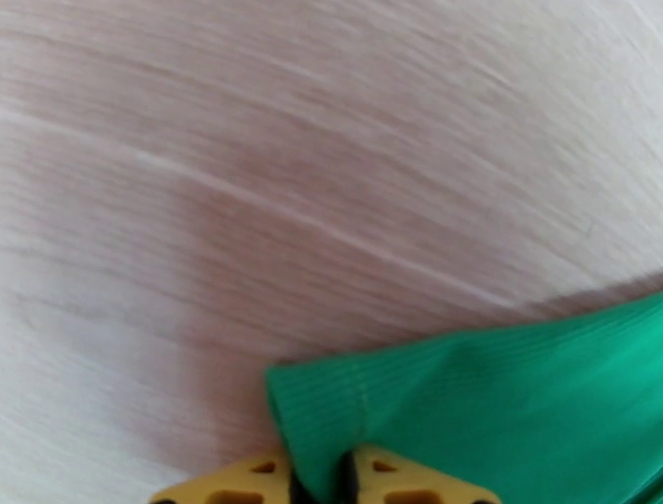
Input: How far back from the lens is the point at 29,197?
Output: 62mm
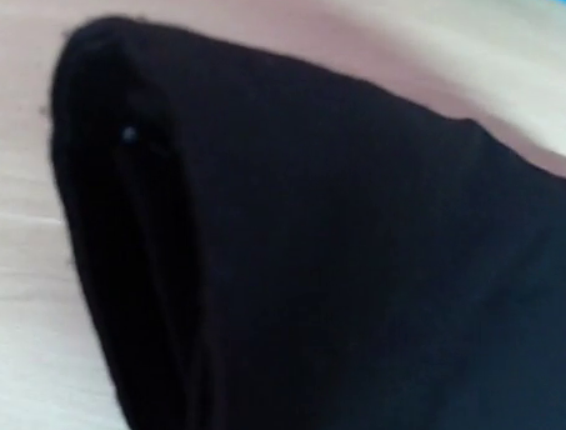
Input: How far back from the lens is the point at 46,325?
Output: 203mm
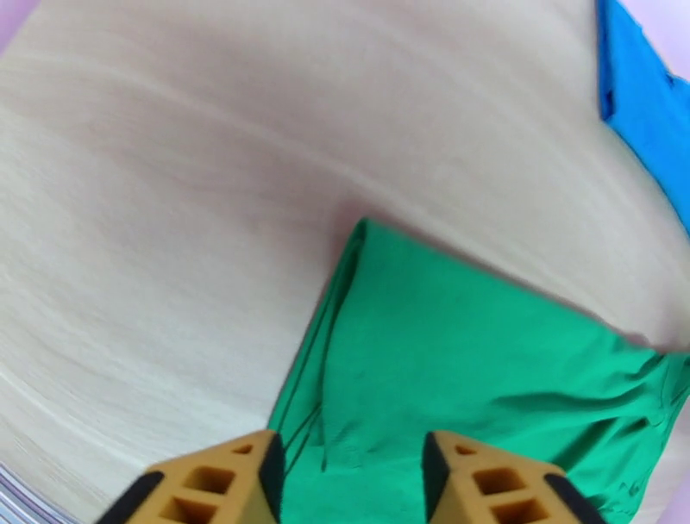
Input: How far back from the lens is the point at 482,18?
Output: 187mm
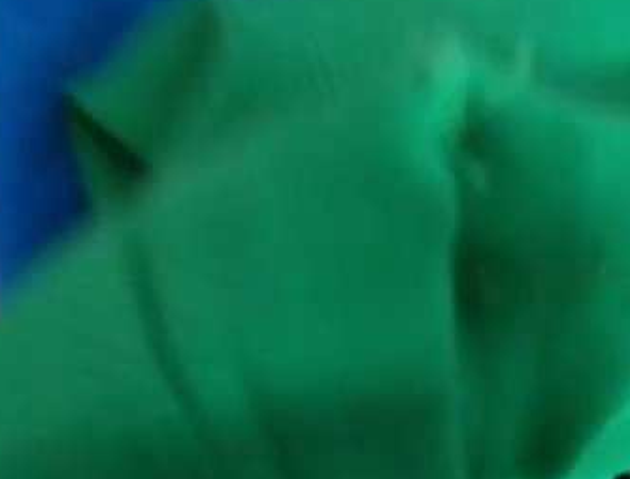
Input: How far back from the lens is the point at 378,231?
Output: 63mm
